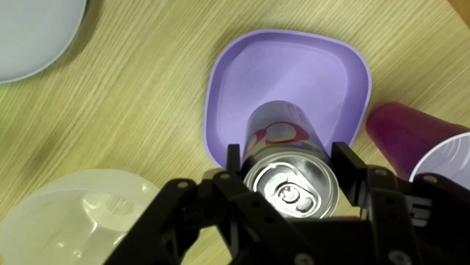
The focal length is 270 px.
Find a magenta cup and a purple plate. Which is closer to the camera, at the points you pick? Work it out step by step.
Magenta cup: at (423, 142), depth ≈ 24.9 cm
Purple plate: at (302, 68), depth ≈ 31.4 cm
Comparison: 24.9 < 31.4
Closer to the camera: magenta cup
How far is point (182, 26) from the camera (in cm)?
28.9
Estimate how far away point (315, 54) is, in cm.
30.7
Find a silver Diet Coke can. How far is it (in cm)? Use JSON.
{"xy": [288, 173], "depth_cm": 14.3}
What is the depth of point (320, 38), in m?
0.288
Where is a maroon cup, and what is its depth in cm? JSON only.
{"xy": [405, 131], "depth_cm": 27.8}
